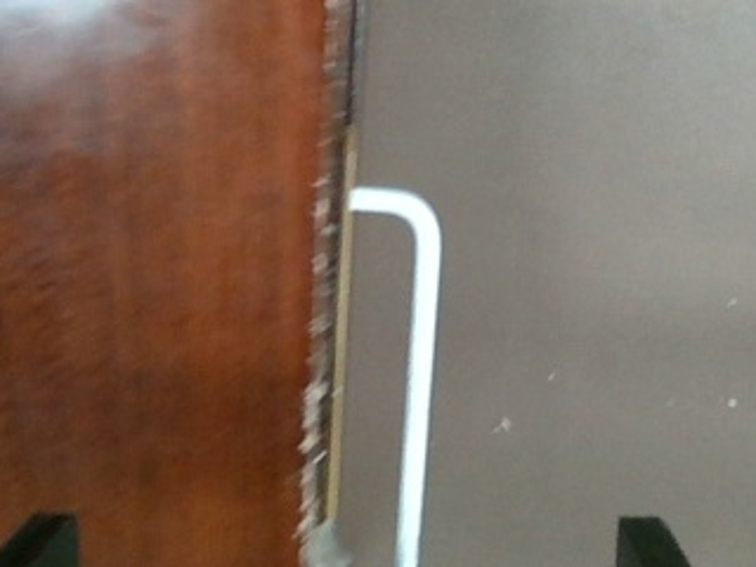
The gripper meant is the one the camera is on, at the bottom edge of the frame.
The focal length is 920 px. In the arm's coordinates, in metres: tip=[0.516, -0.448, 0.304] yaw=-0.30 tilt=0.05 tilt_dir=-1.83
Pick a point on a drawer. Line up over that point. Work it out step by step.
Drawer: at (322, 350)
Going straight down, the gripper lands at: (383, 253)
Gap right in the image ≈ -0.013 m
Gap up in the image ≈ 0.009 m (as if seen from straight overhead; perspective puts the point's pixel below the landing spot)
Image right, in the arm's axes = (cos(yaw), sin(yaw)) = (cos(-0.30), sin(-0.30)) = (0.955, -0.296)
Image up, in the arm's axes = (-sin(yaw), cos(yaw)) = (0.296, 0.955)
Move = gap right · image right + gap up · image up = -0.013 · (0.955, -0.296) + 0.009 · (0.296, 0.955) = (-0.010, 0.012) m
Goal = tip + move = (0.516, -0.448) + (-0.010, 0.012) = (0.506, -0.436) m
Length of the move = √((-0.010)² + 0.012²) = 0.016 m
Lined up before the move (within 0.02 m)? 0.016 < 0.02, so yes
